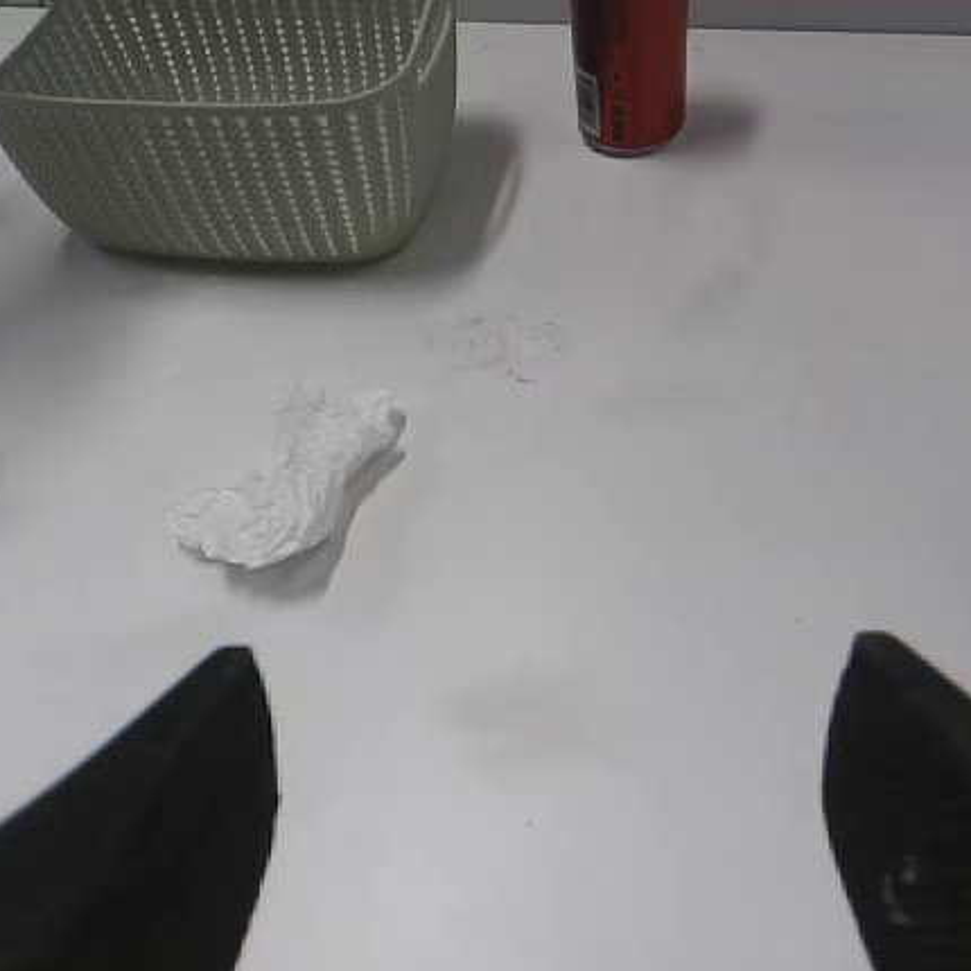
How far past the fingertips, in the pointing direction, is the basket at [211, 129] in centimetres?
37.1 cm
Using the camera on the wrist, should the hand be nudged up or down to point right at the basket at [211, 129]?
Up
Which side would I find the basket at [211, 129] on relative to my fingers, left or right?
Left
